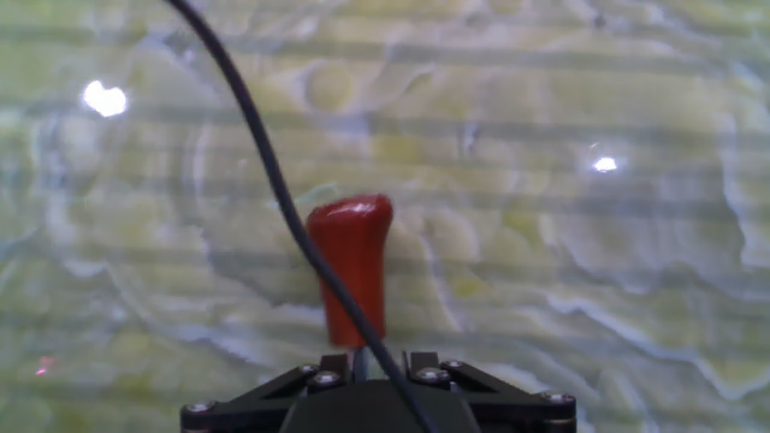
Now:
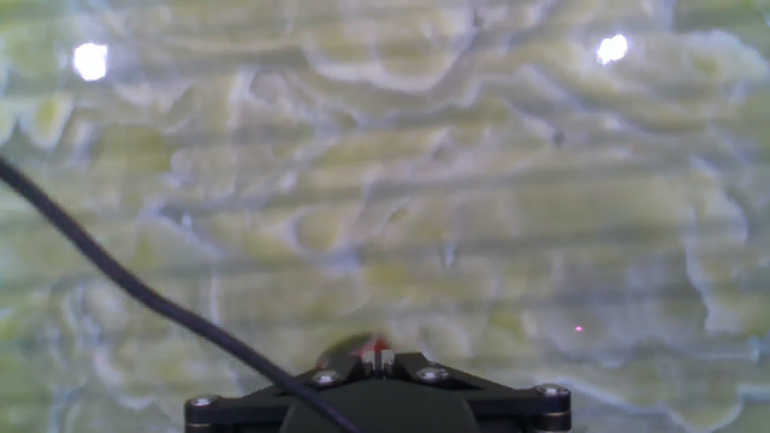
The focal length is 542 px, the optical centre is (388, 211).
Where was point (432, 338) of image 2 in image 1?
[437, 233]
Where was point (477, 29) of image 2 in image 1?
out of view
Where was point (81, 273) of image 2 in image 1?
[62, 100]
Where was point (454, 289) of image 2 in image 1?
[466, 175]
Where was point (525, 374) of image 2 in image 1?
[537, 292]
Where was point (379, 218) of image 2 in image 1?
[398, 82]
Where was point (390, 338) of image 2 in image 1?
[391, 226]
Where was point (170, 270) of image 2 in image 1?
[162, 109]
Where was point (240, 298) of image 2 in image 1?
[231, 155]
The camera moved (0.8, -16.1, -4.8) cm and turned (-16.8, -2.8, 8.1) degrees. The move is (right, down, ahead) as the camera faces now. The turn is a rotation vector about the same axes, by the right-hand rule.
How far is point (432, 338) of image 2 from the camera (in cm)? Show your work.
In image 1: (437, 233)
Lens distortion: small
Corrected for the turn = (437, 233) rotated by (16.8, 2.8, -8.1) degrees = (457, 62)
Disparity in y = 62 − 338 = -276 px
Pixels from centre = 62 − 211 = -149 px
Depth = (focal length × move down − pixels from centre × move ahead) / disparity = (542 × (-16.1) − (-149) × (-4.8)) / (-276) = (-8726.2 − 715.2) / (-276) = -9441.4 / (-276) = 34.2 cm
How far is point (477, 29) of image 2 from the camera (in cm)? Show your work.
In image 1: out of view, so can't triangulate
Depth by eye ≈ 28.1 cm
